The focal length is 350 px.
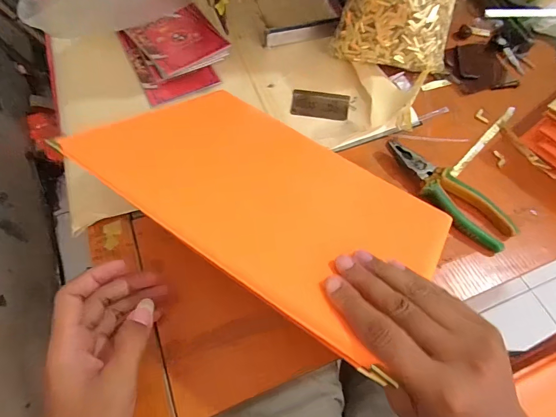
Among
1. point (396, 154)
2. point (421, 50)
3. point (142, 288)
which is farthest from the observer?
point (421, 50)

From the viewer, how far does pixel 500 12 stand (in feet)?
1.849

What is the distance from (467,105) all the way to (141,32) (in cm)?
49.4

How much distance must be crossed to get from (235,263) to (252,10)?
48.9 centimetres

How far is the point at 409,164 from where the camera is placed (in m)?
0.426

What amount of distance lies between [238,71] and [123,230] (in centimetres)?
28.4

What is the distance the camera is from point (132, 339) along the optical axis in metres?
0.275

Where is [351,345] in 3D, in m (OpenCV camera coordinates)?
(0.048, 0.089, 0.227)

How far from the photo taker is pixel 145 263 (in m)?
0.374

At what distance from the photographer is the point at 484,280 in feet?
1.233

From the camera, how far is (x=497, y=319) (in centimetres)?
130.0

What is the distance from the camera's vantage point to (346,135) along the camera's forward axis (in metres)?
0.465

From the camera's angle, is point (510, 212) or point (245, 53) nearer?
point (510, 212)

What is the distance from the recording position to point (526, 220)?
41.5cm

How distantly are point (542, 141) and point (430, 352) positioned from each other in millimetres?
366

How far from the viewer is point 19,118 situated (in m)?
1.270

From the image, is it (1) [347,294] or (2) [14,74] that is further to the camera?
(2) [14,74]

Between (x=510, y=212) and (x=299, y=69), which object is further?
(x=299, y=69)

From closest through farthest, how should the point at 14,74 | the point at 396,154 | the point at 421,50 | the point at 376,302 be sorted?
the point at 376,302 → the point at 396,154 → the point at 421,50 → the point at 14,74

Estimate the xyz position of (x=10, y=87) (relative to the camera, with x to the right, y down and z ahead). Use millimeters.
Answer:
(-956, -435, 1246)

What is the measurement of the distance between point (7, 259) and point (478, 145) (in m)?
1.127

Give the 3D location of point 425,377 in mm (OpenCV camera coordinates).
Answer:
(87, 100, 206)

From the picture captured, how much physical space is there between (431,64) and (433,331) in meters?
0.419
